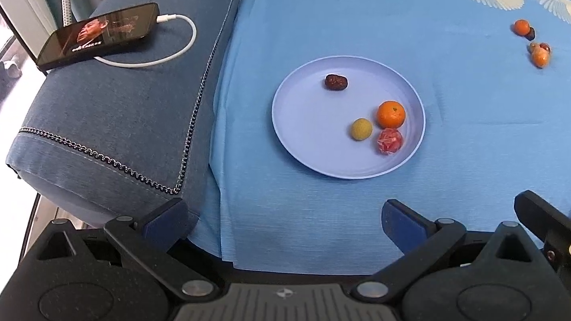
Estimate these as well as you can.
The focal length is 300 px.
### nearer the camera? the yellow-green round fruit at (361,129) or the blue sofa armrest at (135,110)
The blue sofa armrest

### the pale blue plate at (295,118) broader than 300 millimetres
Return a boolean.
False

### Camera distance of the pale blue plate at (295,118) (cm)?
39.4 centimetres

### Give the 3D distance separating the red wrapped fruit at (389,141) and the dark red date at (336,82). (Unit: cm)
11.9 centimetres

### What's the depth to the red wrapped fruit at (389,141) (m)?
0.340 metres

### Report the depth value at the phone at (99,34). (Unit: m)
0.283 metres

